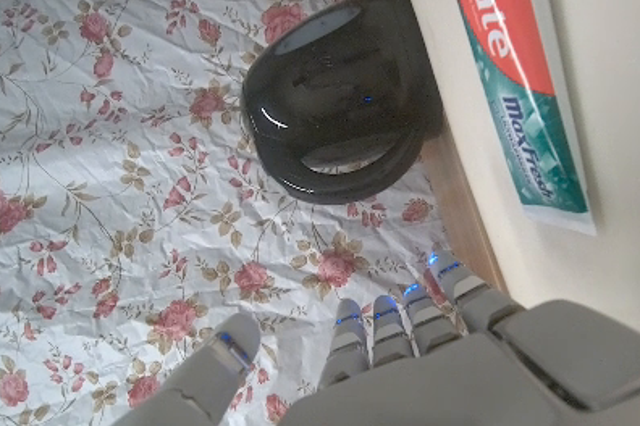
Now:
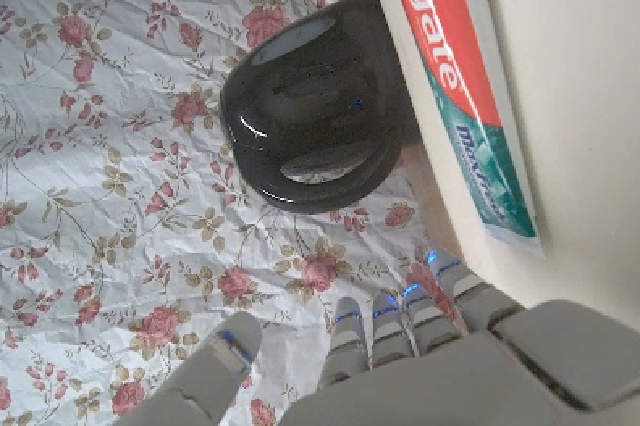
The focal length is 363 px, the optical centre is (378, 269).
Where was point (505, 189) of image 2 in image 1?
[555, 162]
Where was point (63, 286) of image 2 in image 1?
[82, 279]
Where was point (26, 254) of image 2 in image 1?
[45, 247]
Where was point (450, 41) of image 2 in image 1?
[501, 5]
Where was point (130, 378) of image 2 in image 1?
[146, 371]
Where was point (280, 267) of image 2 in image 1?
[297, 262]
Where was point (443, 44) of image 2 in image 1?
[494, 9]
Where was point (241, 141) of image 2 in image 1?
[263, 131]
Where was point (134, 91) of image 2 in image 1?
[153, 86]
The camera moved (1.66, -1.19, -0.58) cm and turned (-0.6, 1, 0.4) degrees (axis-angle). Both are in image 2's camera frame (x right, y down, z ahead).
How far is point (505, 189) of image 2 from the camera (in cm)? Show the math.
Same point in image 1: (555, 162)
Lens distortion: small, but non-square pixels can throw off triangulation
Estimated depth ≈ 16.6 cm
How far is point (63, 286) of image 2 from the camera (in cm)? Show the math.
Same point in image 1: (82, 279)
Lens distortion: small
With the camera's turn undone = (82, 279) rotated by (0.6, -1, -0.4) degrees = (71, 277)
Disparity in y = 277 - 286 = -9 px, too small to triangulate
Estimated depth ≈ 55.3 cm
